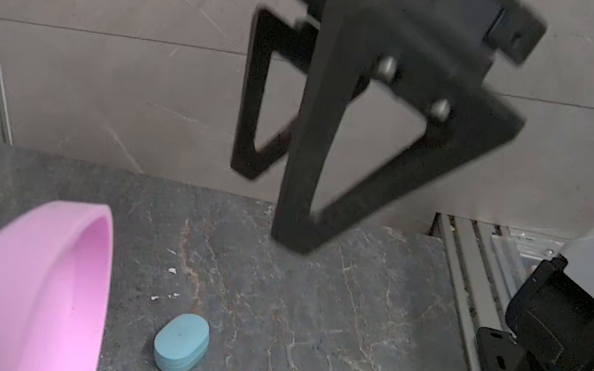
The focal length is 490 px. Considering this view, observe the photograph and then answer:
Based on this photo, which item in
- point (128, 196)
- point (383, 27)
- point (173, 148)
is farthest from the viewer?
point (173, 148)

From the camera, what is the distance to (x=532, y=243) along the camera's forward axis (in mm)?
729

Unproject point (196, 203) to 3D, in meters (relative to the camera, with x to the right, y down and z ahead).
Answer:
(-0.147, 0.024, 0.679)

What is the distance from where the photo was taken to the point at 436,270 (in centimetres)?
64.7

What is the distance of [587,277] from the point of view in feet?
1.291

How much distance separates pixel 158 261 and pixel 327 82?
46.9 centimetres

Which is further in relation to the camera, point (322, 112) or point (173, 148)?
point (173, 148)

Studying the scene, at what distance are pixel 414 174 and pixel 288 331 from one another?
379 millimetres

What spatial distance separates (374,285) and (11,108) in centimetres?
64.6

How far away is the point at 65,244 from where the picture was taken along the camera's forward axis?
66 millimetres

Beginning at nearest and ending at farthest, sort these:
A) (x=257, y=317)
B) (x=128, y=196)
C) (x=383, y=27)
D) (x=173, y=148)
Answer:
(x=383, y=27) → (x=257, y=317) → (x=128, y=196) → (x=173, y=148)

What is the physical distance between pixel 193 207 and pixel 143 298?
18.0 centimetres

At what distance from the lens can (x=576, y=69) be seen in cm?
65.3

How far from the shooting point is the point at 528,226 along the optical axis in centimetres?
75.5

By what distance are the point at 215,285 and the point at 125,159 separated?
0.338 metres

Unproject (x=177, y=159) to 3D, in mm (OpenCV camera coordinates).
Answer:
(-198, -41, 770)

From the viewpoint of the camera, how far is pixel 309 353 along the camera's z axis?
497 mm

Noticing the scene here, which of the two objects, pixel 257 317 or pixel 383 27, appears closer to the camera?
pixel 383 27

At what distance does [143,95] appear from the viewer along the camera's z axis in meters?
0.726

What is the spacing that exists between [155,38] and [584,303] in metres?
0.572

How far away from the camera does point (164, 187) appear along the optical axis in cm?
70.3

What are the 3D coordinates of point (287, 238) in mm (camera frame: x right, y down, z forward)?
(-5, 17, 170)

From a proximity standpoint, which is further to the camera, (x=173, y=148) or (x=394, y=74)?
(x=173, y=148)
